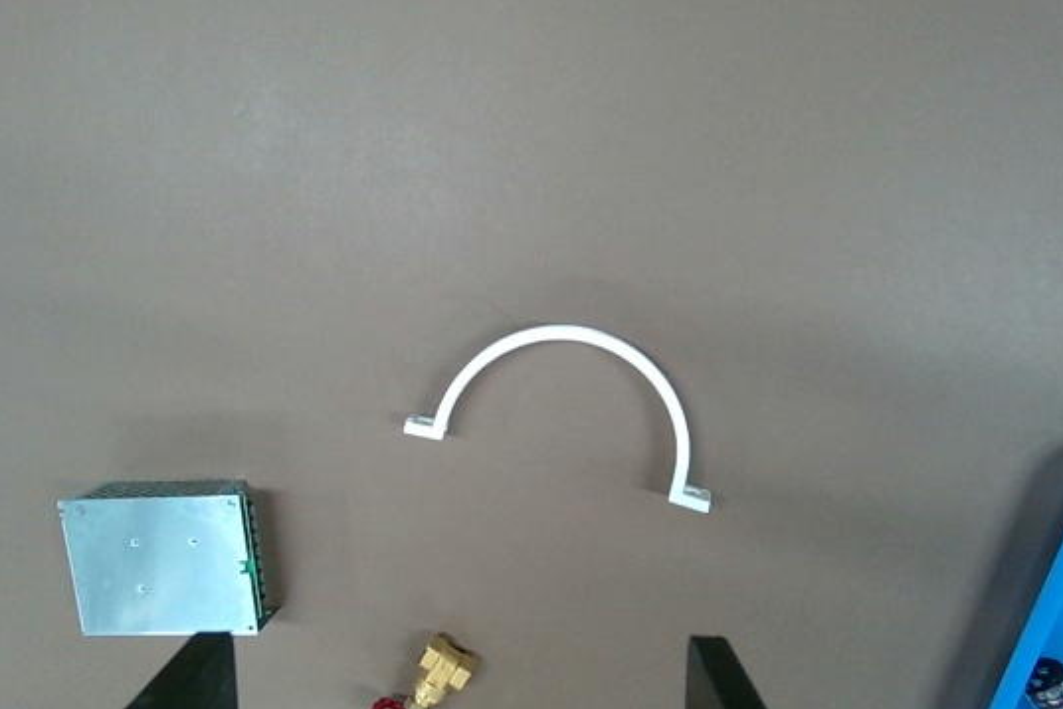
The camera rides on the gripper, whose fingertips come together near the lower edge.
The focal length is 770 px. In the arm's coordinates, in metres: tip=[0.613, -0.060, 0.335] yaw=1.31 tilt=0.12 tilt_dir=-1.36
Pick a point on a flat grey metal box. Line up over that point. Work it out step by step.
Flat grey metal box: pixel (167, 557)
Going straight down, the gripper lands at: (547, 408)
Gap right in the image ≈ -0.253 m
Gap up in the image ≈ -0.094 m
Image right, in the arm's axes = (cos(yaw), sin(yaw)) = (cos(1.31), sin(1.31)) = (0.258, 0.966)
Image up, in the arm's axes = (-sin(yaw), cos(yaw)) = (-0.966, 0.258)
Move = gap right * image right + gap up * image up = -0.253 * (0.258, 0.966) + (-0.094) * (-0.966, 0.258) = (0.026, -0.269) m
New position = tip + move = (0.613, -0.060) + (0.026, -0.269) = (0.639, -0.329) m
Length of the move = sqrt(0.026^2 + (-0.269)^2) = 0.270 m
Lined up before moving (within 0.02 m)? 0.270 >= 0.02, so no
